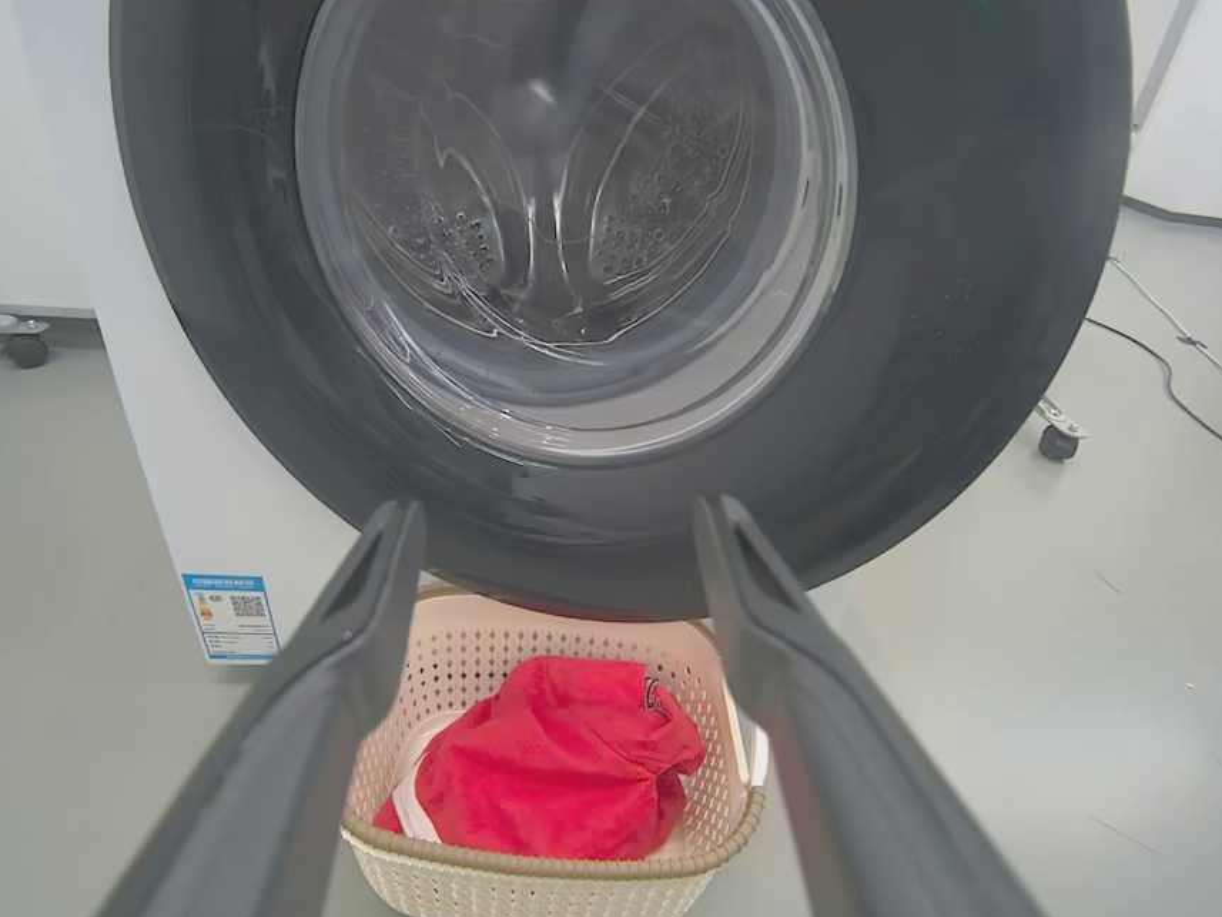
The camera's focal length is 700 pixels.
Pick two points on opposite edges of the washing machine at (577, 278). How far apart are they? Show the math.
Physical span ≈ 46.5 cm
Edges: (86, 278), (1097, 278)
Span in the image = 1097 - 86 = 1011 px
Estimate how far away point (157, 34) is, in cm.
28.8
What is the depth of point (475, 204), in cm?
37.8
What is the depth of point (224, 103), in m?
0.312
